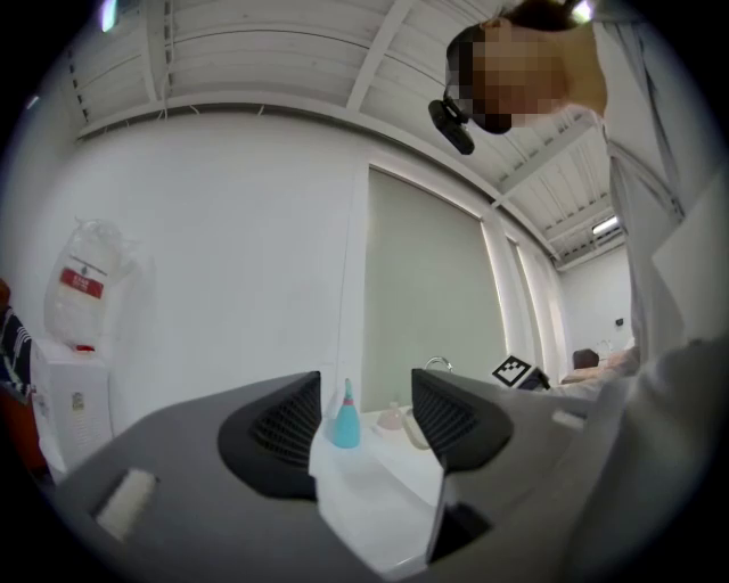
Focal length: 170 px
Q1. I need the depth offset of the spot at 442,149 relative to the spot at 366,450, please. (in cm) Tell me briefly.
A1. The spot at 442,149 sits deeper in the scene than the spot at 366,450, by 95.6 centimeters.

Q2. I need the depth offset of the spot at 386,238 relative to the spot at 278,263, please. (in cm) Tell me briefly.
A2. The spot at 386,238 sits deeper in the scene than the spot at 278,263, by 45.7 centimeters.

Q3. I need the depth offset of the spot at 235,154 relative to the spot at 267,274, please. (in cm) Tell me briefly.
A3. The spot at 235,154 sits deeper in the scene than the spot at 267,274, by 10.3 centimeters.

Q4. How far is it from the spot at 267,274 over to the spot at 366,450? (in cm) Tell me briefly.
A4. Taking depth into account, the spot at 267,274 and the spot at 366,450 are 69.0 centimeters apart.

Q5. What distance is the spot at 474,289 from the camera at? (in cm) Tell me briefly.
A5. Looking through the camera, the spot at 474,289 is about 131.6 centimeters away.

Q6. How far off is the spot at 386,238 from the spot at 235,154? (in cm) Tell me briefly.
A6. The spot at 386,238 lies at a distance from the spot at 235,154 of about 109.7 centimeters.

